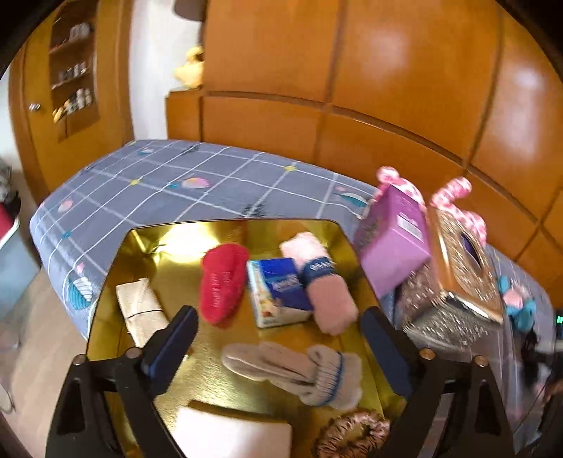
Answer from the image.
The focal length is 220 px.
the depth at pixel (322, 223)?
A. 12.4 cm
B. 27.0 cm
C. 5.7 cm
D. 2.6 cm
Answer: B
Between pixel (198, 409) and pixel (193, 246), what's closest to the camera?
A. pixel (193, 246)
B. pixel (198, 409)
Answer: B
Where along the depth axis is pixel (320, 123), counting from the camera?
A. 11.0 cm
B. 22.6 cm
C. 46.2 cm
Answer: C
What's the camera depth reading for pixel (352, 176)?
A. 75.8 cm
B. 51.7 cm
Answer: B
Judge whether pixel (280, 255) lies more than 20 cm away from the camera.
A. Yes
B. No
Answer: A
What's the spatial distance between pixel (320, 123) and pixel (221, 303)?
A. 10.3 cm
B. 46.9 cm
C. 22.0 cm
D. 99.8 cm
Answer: B
